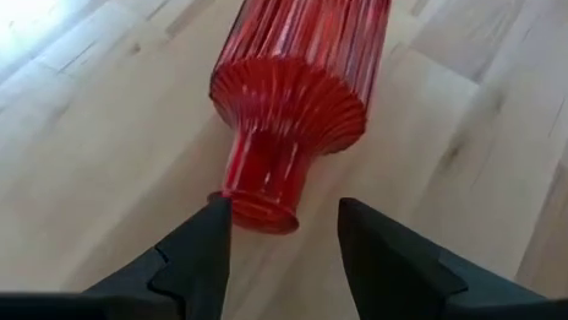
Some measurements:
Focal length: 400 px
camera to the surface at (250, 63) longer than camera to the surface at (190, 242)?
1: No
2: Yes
2: Yes
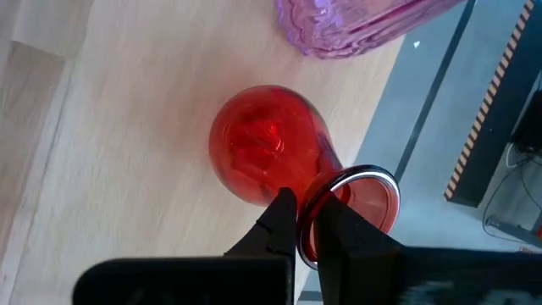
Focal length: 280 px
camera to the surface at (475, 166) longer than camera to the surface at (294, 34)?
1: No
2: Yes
2: Yes
